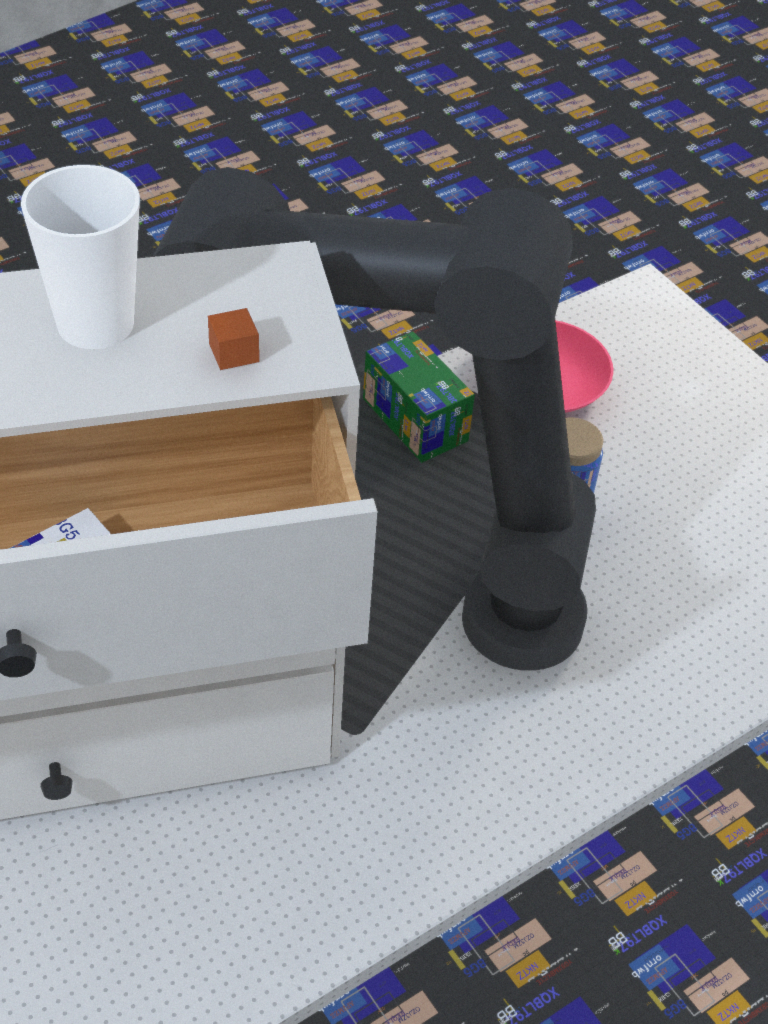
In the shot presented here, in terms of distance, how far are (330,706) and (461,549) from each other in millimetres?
328

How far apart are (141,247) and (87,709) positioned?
2227 mm

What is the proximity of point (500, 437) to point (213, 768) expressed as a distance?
1.321 feet

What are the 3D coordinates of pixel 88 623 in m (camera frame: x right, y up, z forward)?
(-0.202, -0.076, 1.028)

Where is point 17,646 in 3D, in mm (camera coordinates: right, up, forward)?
(-242, -89, 995)

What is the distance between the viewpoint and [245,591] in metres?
1.04

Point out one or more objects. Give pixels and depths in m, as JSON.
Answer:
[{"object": "block", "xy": [233, 338], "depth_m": 1.056}]

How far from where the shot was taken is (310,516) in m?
1.00

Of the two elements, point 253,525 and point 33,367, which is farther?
point 33,367

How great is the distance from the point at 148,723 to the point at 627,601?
54.6cm

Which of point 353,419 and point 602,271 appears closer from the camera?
point 353,419

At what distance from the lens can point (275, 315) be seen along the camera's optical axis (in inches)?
43.96

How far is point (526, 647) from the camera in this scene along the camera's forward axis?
1.50 m

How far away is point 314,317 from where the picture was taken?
1.12 meters

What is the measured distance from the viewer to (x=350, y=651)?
152.5cm

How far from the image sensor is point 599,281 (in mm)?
3355

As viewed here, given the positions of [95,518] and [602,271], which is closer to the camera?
[95,518]

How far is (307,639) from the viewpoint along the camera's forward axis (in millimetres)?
1100
